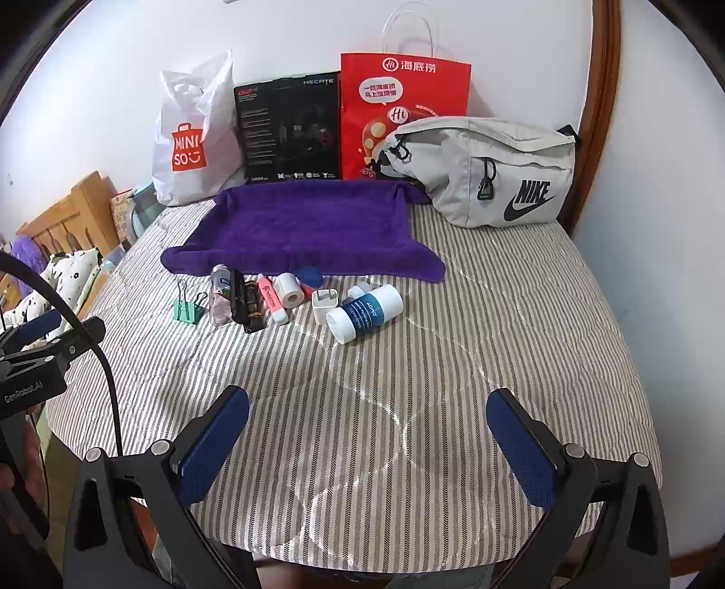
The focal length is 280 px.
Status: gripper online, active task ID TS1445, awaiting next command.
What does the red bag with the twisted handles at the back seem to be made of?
It seems to be made of paper.
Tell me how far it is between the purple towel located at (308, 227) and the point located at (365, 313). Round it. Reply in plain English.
The purple towel located at (308, 227) and the point located at (365, 313) sit about 22 cm from each other.
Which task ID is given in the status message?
TS1445
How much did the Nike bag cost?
The photo can't tell us what the Nike bag cost.
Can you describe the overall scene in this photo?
A striped, quilted surface holds a folded cloth with a row of small items in front of it, including a binder clip and a white bottle with a blue label. Behind the cloth are shopping bags, a black box and a light-coloured Nike bag against a pale wall. Dark gripper jaws with blue pads reach in from the lower edge.
